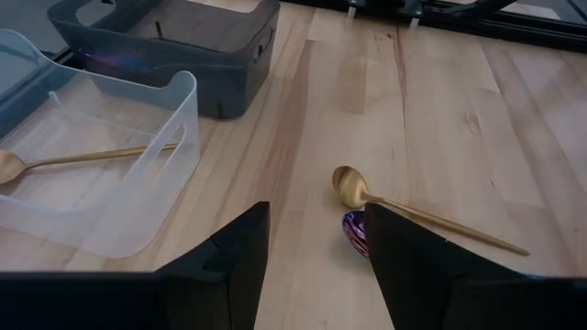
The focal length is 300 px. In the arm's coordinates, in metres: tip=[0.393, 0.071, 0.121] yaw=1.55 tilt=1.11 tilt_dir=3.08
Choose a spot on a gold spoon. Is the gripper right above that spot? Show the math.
Gold spoon: pixel (349, 183)
Going straight down, the gripper lands at: (297, 323)
Gap right in the picture ≈ 0.044 m
Gap up in the picture ≈ 0.105 m
Picture right, in the arm's axes = (cos(yaw), sin(yaw)) = (cos(1.55), sin(1.55)) = (0.021, 1.000)
Picture up, in the arm's axes = (-sin(yaw), cos(yaw)) = (-1.000, 0.021)
Move = gap right · picture right + gap up · picture up = 0.044 · (0.021, 1.000) + 0.105 · (-1.000, 0.021) = (-0.104, 0.046) m
New position = tip + move = (0.393, 0.071) + (-0.104, 0.046) = (0.289, 0.117) m
Distance to move = √((-0.104)² + 0.046²) = 0.114 m
Lined up (within 0.02 m)? 0.114 ≥ 0.02, so no
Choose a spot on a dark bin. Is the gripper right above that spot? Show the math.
Dark bin: pixel (141, 40)
Going straight down, the gripper lands at: (297, 323)
Gap right in the picture ≈ -0.148 m
Gap up in the picture ≈ 0.205 m
Picture right, in the arm's axes = (cos(yaw), sin(yaw)) = (cos(1.55), sin(1.55)) = (0.021, 1.000)
Picture up, in the arm's axes = (-sin(yaw), cos(yaw)) = (-1.000, 0.021)
Move = gap right · picture right + gap up · picture up = -0.148 · (0.021, 1.000) + 0.205 · (-1.000, 0.021) = (-0.208, -0.144) m
New position = tip + move = (0.393, 0.071) + (-0.208, -0.144) = (0.185, -0.073) m
Distance to move = √((-0.208)² + (-0.144)²) = 0.253 m
Lined up (within 0.02 m)? 0.253 ≥ 0.02, so no
